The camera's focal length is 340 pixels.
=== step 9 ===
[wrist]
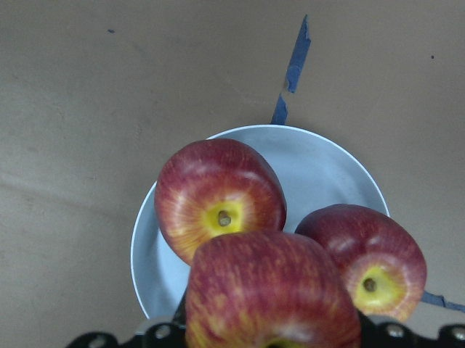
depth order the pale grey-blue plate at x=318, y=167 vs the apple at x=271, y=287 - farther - the pale grey-blue plate
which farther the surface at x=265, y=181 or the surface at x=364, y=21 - the surface at x=364, y=21
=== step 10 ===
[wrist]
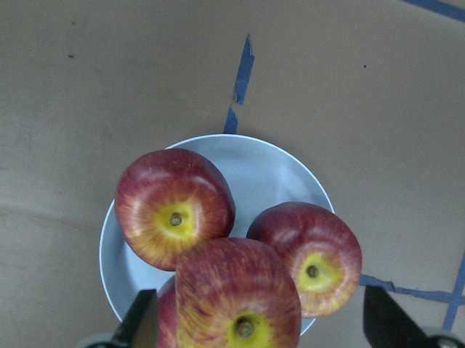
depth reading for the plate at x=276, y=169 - 0.266 meters
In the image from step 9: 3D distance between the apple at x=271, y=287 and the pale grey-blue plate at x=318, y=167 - 0.153 meters
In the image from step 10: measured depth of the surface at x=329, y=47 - 0.268 meters
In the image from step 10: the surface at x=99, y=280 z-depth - 0.266 meters
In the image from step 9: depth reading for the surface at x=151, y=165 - 0.239 meters
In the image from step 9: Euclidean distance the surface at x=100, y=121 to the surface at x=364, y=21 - 0.196 meters
